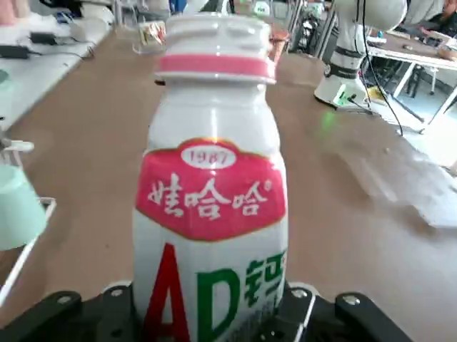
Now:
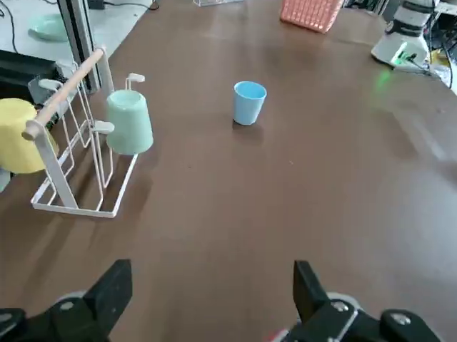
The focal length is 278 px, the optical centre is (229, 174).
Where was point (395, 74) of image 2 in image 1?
[338, 114]
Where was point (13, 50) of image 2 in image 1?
out of view
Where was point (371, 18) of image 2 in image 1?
[312, 61]
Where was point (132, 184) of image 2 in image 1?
[21, 279]
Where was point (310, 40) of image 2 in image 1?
hidden
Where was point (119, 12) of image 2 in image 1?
[46, 62]
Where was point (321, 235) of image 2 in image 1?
hidden
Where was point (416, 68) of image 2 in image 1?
[357, 107]
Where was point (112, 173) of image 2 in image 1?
out of view
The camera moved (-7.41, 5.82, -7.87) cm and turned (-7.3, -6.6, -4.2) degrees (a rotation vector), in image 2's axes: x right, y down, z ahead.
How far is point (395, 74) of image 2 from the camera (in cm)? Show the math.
Same point in image 1: (338, 114)
Lens distortion: small
Without the rotation = (338, 114) rotated by (7.3, 6.6, 4.2) degrees = (388, 81)
Shift in x = 388 - 395 = -7 px, too small to triangulate
Depth ≈ 103.6 cm
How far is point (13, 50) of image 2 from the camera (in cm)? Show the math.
Same point in image 1: out of view, so can't triangulate
Depth ≈ 76.0 cm
